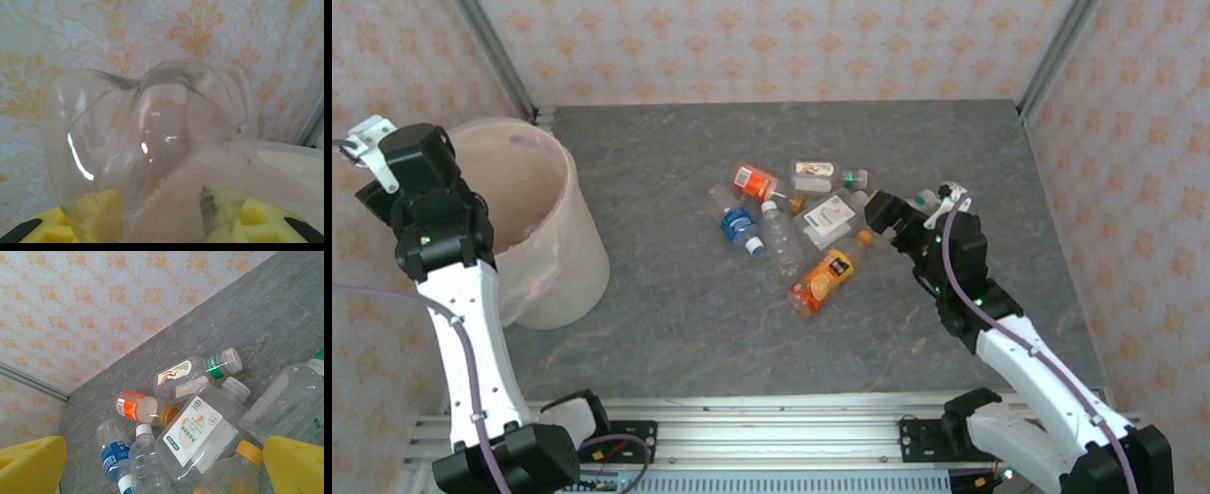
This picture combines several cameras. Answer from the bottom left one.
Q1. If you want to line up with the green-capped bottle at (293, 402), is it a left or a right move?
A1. right

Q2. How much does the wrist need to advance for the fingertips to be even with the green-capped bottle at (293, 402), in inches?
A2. approximately 4.0 in

